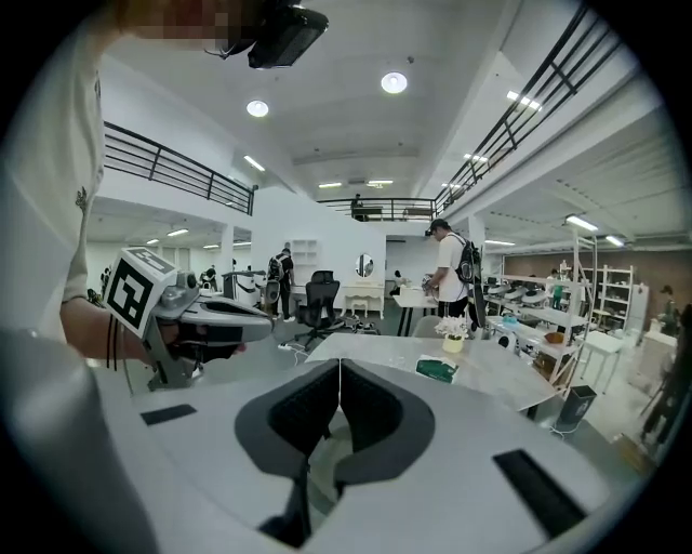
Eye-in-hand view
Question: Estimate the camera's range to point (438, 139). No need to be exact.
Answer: 3.6m

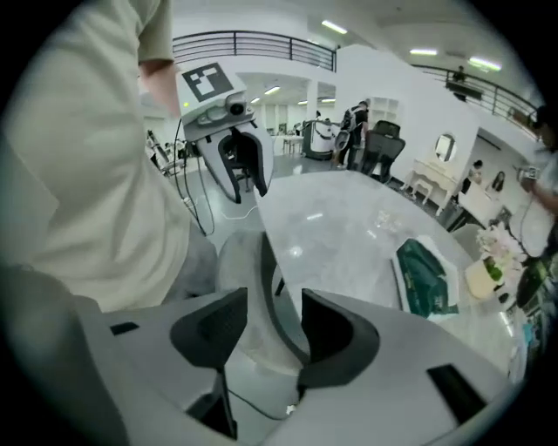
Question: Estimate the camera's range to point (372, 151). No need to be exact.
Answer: 1.3m

